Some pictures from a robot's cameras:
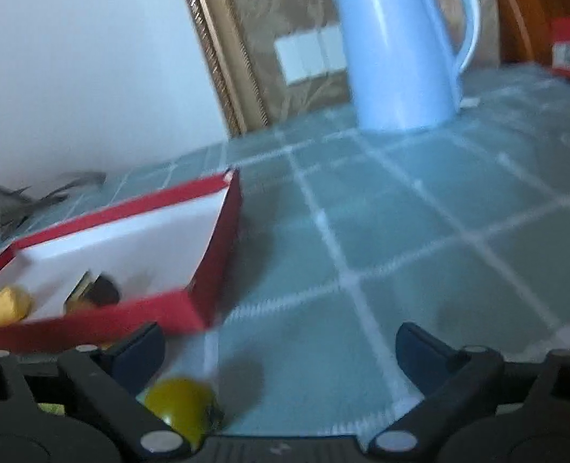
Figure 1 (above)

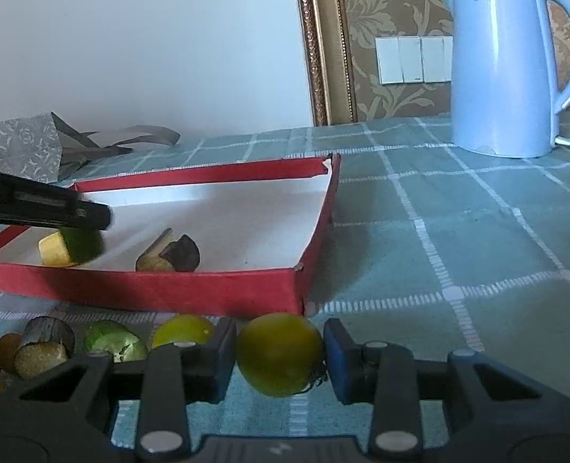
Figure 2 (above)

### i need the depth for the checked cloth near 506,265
Maybe 243 mm.

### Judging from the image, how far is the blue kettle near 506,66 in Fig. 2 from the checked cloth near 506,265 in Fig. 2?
Close to 298 mm.

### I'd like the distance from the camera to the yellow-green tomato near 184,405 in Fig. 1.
Around 156 mm.

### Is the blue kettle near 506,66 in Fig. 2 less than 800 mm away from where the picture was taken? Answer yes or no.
yes

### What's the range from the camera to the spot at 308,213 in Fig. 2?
Approximately 343 mm.

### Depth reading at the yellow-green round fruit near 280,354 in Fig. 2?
Looks like 125 mm.

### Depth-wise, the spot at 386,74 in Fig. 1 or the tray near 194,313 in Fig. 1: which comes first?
That would be the tray near 194,313 in Fig. 1.

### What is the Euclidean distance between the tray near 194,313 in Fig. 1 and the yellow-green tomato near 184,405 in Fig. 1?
About 80 mm apart.

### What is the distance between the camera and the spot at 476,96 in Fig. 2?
Looks like 440 mm.

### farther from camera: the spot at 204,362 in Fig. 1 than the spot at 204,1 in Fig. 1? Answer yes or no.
no

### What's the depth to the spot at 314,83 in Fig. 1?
Estimated at 740 mm.

